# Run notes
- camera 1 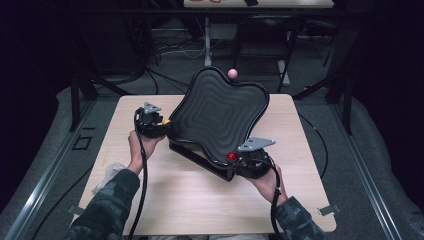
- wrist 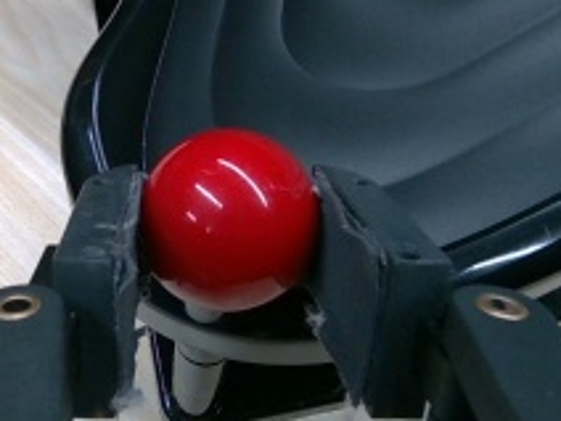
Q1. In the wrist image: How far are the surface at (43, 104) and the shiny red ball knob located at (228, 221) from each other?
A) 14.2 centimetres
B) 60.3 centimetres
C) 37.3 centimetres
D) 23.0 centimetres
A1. D

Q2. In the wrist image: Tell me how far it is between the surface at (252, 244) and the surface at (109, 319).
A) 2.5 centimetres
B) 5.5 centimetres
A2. A

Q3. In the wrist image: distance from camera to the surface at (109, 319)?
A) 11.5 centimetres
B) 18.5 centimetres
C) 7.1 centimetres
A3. C

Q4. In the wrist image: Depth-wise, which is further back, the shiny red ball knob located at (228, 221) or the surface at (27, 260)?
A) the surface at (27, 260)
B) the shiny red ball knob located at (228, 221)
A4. A

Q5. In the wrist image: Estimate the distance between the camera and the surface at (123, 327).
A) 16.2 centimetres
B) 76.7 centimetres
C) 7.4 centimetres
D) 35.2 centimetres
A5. C

